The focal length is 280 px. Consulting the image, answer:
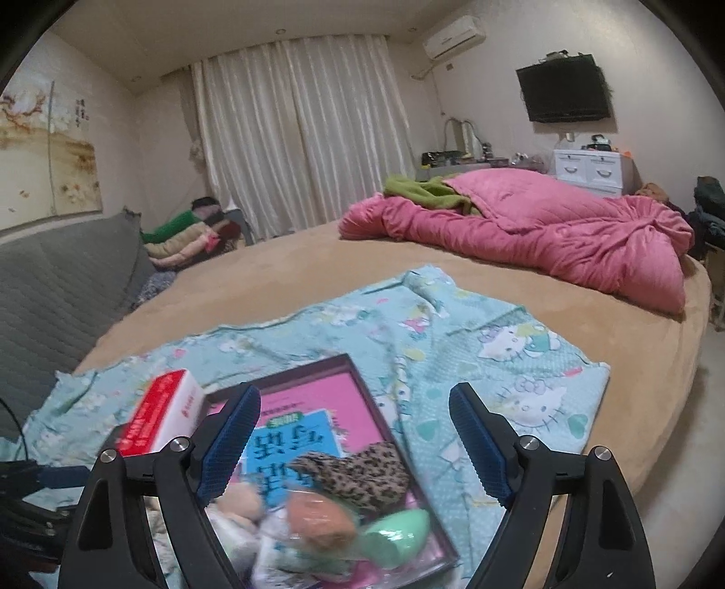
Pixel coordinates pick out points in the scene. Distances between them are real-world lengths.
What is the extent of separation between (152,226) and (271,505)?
3.006 m

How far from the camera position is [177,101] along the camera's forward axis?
1.858 m

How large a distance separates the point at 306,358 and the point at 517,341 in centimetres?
33.3

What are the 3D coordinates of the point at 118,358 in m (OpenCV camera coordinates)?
(-0.713, 0.144, 0.599)

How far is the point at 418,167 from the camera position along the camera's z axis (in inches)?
116.16

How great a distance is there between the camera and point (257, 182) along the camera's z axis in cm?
247.1

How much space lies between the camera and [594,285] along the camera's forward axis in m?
0.406

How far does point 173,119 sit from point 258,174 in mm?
1236

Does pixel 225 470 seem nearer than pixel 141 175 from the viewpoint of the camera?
Yes

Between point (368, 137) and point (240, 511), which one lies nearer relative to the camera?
point (240, 511)

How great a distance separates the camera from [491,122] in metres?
2.031

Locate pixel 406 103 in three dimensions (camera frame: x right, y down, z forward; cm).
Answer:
(57.5, -241.7, 258.4)

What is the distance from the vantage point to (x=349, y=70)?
2243 millimetres

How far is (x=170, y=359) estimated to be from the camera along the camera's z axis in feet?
1.757

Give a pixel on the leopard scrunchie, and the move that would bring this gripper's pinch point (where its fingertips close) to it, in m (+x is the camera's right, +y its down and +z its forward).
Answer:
[358,471], offset (0.000, 0.100, 0.080)

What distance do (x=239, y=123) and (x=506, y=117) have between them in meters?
2.567

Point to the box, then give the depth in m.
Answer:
(353,417), 0.314 m

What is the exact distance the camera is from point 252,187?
2.475 metres

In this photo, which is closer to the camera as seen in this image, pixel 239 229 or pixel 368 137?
pixel 239 229
